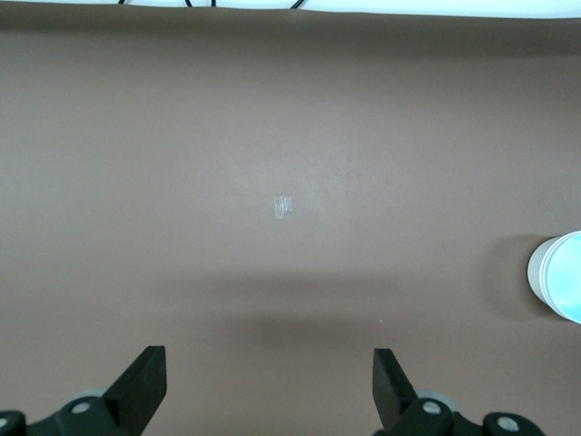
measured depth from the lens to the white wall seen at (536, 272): 0.459 m
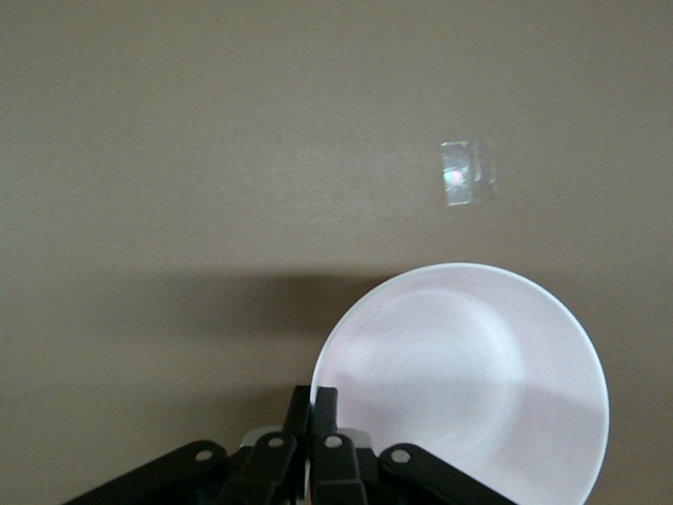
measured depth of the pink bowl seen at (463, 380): 0.190 m
